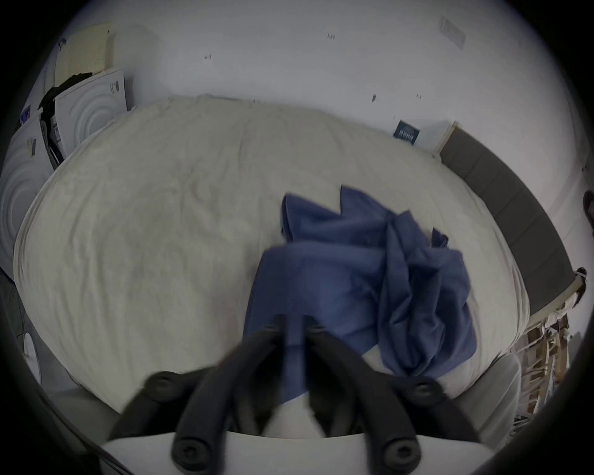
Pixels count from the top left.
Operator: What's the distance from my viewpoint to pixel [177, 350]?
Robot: about 11.4 cm
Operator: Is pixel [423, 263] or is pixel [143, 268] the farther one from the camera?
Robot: pixel [423, 263]
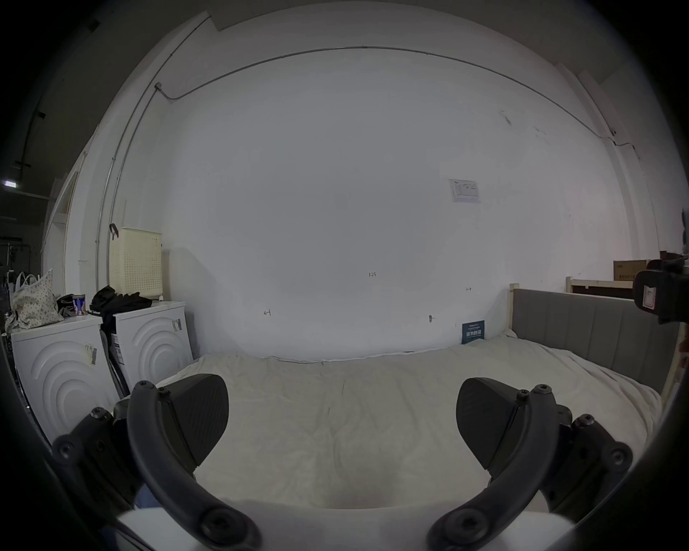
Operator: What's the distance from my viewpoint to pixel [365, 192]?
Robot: about 113.5 cm
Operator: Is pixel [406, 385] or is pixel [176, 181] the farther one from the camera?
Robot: pixel [176, 181]
